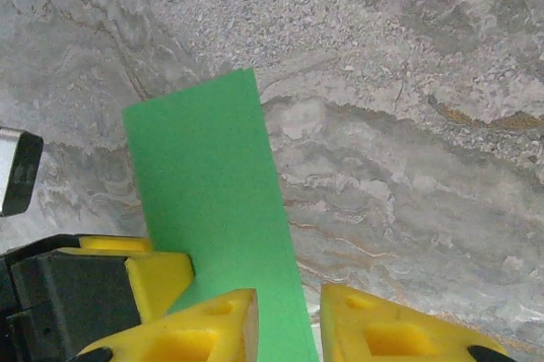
(1) Say whether the paper near <214, 175> is less than 60 millimetres from the pincer tips.
Solution: no
